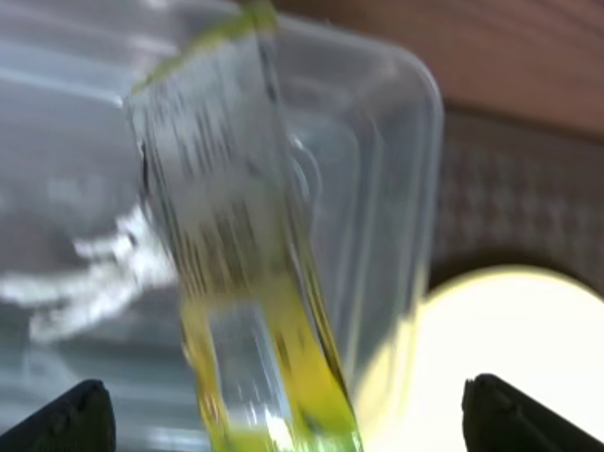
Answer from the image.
The image puts point column 444, row 10 at a depth of 28.7 cm.
From the viewpoint of this photo, point column 496, row 150 is 28.3 cm away.
The camera is separated from point column 17, row 33 by 21.9 cm.
In the comparison between point column 281, row 425 and point column 563, row 80, the closer to the camera is point column 281, row 425.
Looking through the camera, point column 512, row 411 is about 7.5 cm away.
In the real scene, point column 281, row 425 and point column 563, row 80 are separated by 26.9 cm, point to point.
Between point column 512, row 411 and point column 542, row 110, the distance is 26.5 cm.
